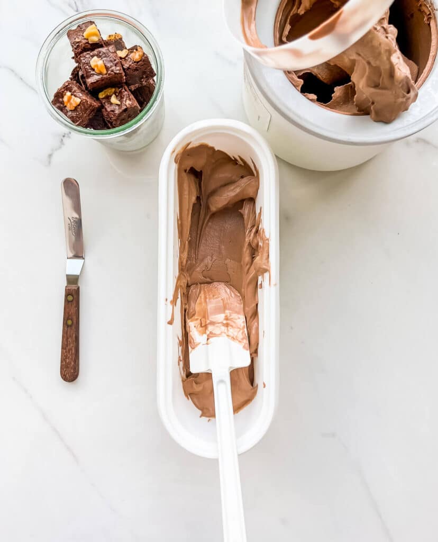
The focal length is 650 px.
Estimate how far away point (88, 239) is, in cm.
60.9
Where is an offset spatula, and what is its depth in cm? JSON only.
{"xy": [72, 279], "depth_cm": 60.5}
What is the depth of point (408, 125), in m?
0.475
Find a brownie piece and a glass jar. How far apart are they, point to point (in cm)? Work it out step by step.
Brownie piece: at (75, 103), depth ≈ 53.7 cm
Glass jar: at (63, 66), depth ≈ 57.8 cm
Offset across the image ≈ 4.8 cm
Depth offset = 57.8 - 53.7 = 4.1 cm
Total distance = sqrt(offset across the image^2 + depth offset^2) = sqrt(4.8^2 + 4.1^2) = 6.3 cm
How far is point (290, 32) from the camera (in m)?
0.502
